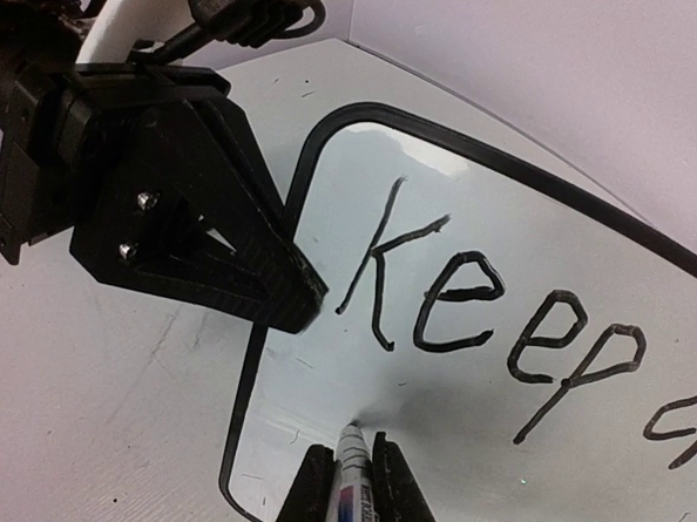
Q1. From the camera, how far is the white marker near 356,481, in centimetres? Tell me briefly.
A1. Close to 7.4 centimeters.

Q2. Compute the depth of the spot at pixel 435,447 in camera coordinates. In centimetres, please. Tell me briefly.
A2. That's 12.7 centimeters.

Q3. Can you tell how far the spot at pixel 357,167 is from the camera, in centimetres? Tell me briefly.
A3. I'd estimate 11.0 centimeters.

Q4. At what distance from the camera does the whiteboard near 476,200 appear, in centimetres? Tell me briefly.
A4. Approximately 10.0 centimeters.

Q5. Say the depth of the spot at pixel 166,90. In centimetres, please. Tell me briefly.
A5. Looks like 10.7 centimeters.

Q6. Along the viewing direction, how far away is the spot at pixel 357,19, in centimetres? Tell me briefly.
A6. Estimated at 68.9 centimeters.

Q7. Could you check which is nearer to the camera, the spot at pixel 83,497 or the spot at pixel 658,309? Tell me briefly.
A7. I'd say the spot at pixel 658,309.

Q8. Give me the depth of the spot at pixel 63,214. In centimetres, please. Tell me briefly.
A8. Its depth is about 10.1 centimeters.

